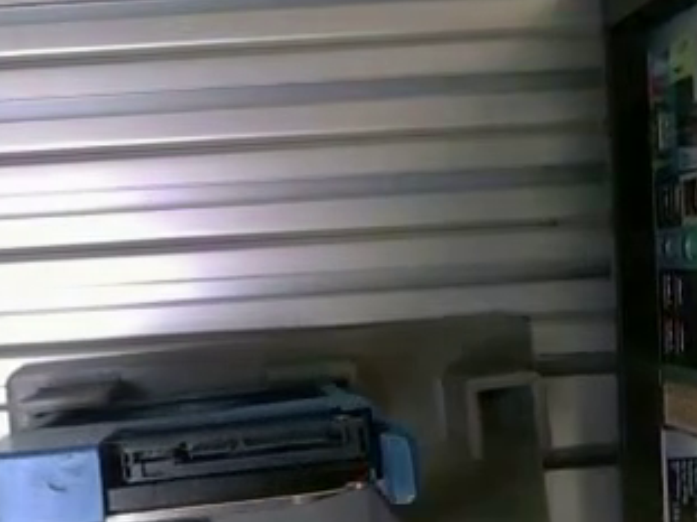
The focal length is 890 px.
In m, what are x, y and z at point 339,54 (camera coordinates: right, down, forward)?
(-0.005, -0.085, 0.369)

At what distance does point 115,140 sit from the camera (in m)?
0.357

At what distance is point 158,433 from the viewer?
0.219 meters

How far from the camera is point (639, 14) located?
0.348 m

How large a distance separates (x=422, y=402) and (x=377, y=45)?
148mm

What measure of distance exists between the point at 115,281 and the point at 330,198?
9.5 centimetres

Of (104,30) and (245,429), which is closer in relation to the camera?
(245,429)

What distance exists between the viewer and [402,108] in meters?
0.372

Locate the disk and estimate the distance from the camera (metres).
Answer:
(187,462), 0.209 metres

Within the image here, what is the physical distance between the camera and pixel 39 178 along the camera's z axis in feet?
1.158

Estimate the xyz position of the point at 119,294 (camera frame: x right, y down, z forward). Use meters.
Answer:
(-0.094, 0.014, 0.356)

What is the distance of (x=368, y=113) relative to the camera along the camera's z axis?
1.214ft

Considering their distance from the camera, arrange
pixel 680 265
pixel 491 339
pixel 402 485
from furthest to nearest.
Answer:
pixel 491 339
pixel 680 265
pixel 402 485

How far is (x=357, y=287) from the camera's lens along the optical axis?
0.368 meters

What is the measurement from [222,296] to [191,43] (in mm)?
105

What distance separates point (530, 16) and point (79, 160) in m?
0.195

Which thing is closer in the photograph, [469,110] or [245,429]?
[245,429]

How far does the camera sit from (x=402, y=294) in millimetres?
371
